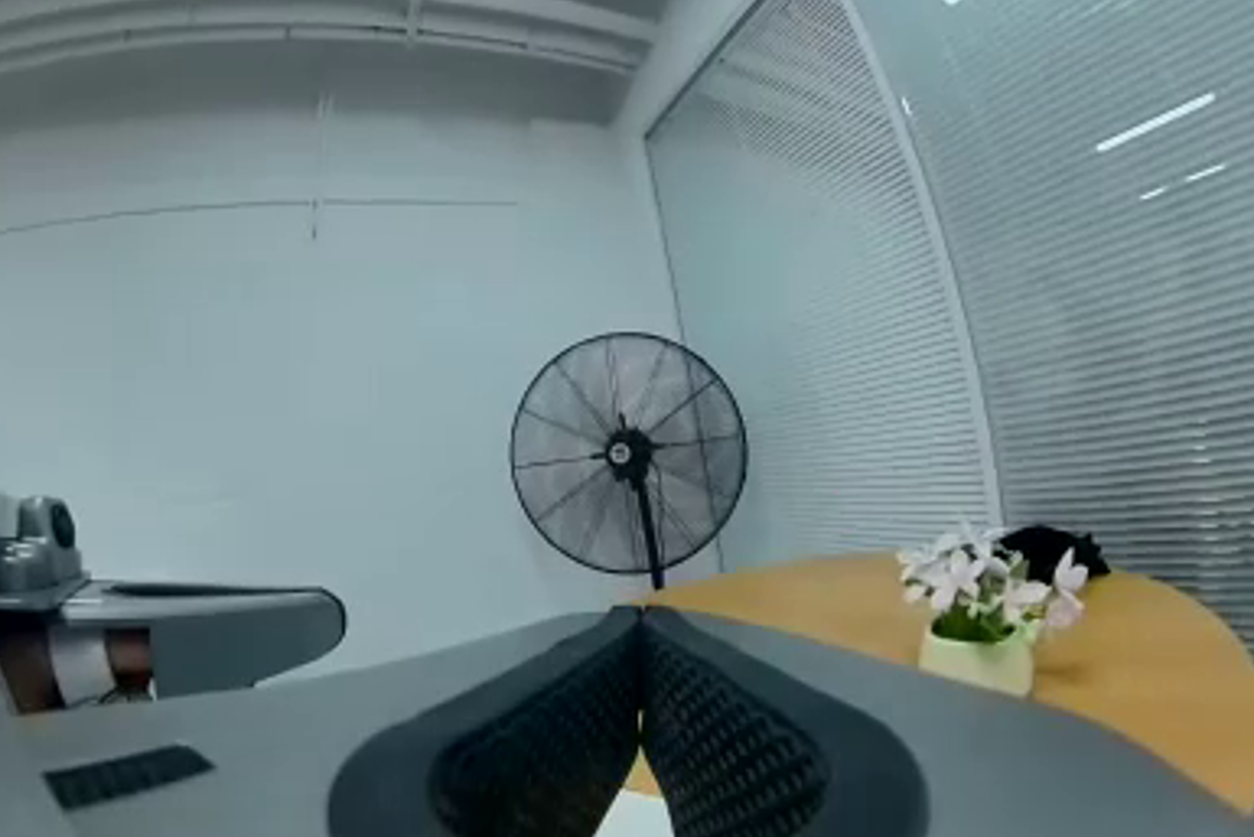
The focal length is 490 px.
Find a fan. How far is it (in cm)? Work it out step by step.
Location: (627, 444)
Opposite edges: (562, 552), (692, 357)
Size in the image = √((692 - 562)² + (552 - 357)²) = 234 px
Physical size ≈ 79.0 cm
Depth = focal length × physical size / size in the image = 490 × 79.0 / 234 = 165.4 cm
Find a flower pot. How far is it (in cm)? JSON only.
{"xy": [1004, 669], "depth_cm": 37.4}
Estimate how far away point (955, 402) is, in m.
0.974
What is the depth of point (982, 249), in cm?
89.8
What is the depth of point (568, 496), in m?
1.626
